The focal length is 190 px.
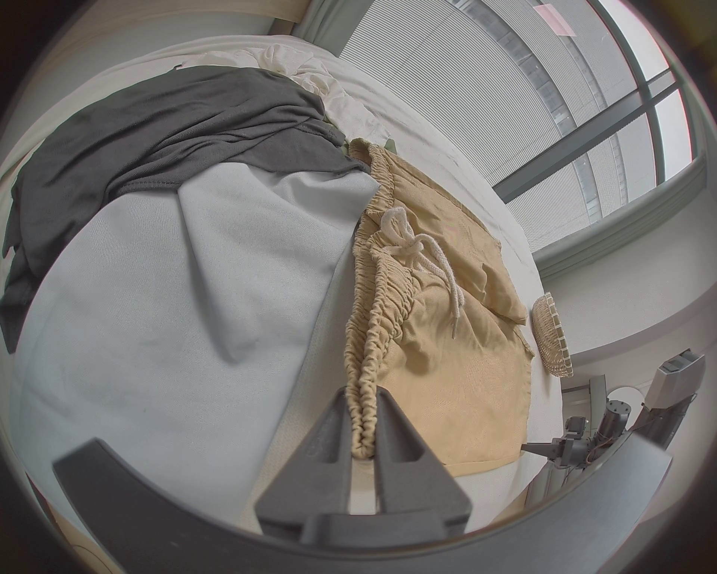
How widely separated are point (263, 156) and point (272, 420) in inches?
7.24

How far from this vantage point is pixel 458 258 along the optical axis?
204mm

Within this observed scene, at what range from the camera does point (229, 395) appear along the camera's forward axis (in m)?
0.08

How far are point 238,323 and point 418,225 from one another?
17.4cm

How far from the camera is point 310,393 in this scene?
0.376ft

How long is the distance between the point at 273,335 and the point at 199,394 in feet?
0.17

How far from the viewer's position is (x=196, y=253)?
8.3 cm

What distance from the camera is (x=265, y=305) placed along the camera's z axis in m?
0.10

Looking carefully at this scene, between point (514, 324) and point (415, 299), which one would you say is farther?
point (514, 324)

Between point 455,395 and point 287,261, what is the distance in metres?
0.20

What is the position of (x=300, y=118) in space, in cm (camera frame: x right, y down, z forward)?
(-5.4, -15.9, 14.2)

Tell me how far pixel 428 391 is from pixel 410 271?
108 mm

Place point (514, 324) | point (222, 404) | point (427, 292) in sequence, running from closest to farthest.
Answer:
point (222, 404) < point (427, 292) < point (514, 324)

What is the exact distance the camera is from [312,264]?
0.14 metres

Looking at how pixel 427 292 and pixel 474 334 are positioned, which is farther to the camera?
pixel 474 334

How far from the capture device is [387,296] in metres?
0.10

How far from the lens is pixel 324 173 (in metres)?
0.16

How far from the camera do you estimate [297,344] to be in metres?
0.12

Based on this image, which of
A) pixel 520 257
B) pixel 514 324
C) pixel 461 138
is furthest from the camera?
pixel 461 138

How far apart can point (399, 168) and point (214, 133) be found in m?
0.18

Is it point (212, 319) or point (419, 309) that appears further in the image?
point (419, 309)

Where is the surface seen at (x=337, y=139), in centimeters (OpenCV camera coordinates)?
(-2.1, -15.2, 17.1)

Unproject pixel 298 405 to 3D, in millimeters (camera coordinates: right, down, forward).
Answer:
(-37, 75, 108)
